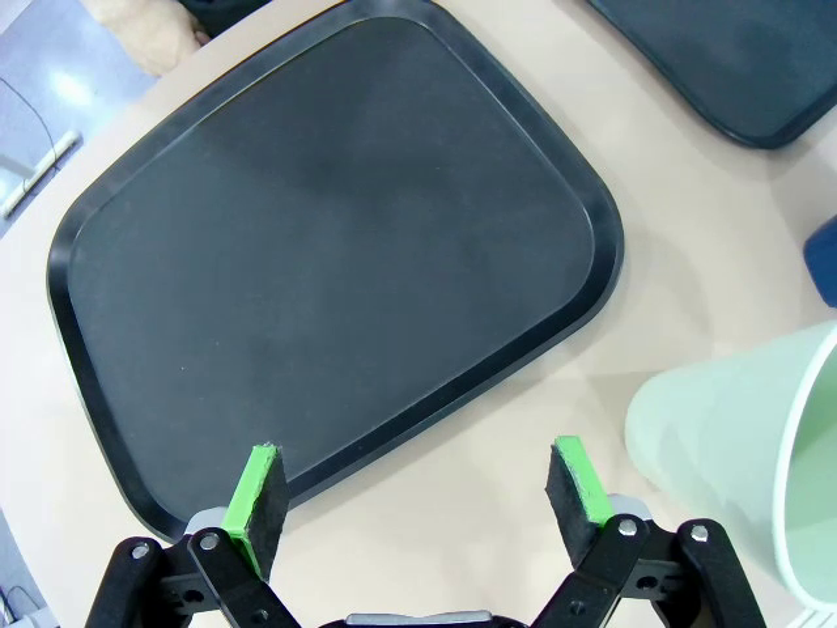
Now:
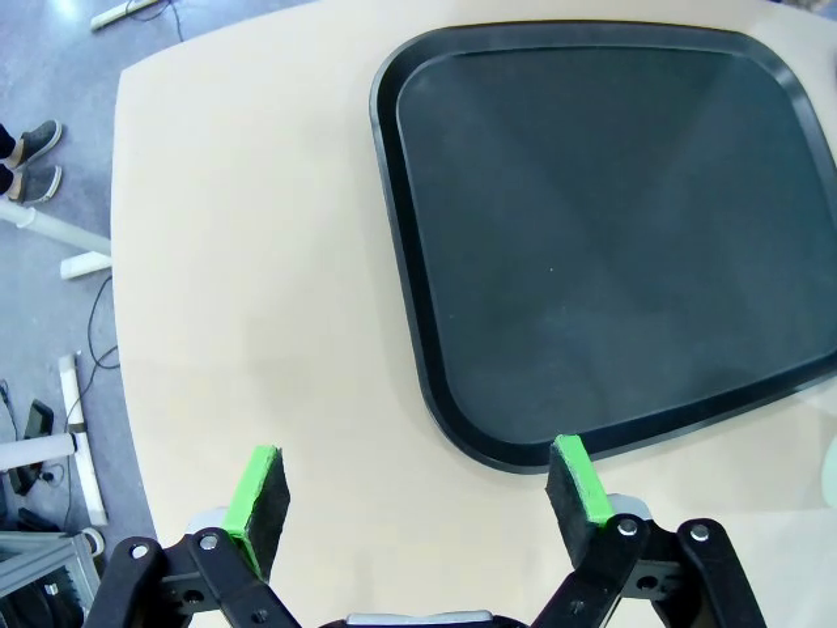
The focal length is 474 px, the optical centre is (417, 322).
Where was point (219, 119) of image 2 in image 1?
out of view
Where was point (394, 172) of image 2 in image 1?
[69, 339]
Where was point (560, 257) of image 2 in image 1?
[184, 355]
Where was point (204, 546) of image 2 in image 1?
on the gripper
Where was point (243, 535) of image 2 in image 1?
on the gripper
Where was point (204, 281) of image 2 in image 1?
[19, 455]
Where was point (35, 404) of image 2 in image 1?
hidden
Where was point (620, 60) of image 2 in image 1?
[210, 133]
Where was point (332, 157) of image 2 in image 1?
[48, 340]
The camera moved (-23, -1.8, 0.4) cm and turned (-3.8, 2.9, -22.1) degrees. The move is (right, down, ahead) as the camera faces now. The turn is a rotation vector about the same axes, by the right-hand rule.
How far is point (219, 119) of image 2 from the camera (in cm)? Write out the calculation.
In image 1: out of view, so can't triangulate
Depth: about 26.9 cm
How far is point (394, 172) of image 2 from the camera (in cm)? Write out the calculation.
In image 1: (69, 339)
Lens distortion: too large to triangulate
Depth: about 25.2 cm
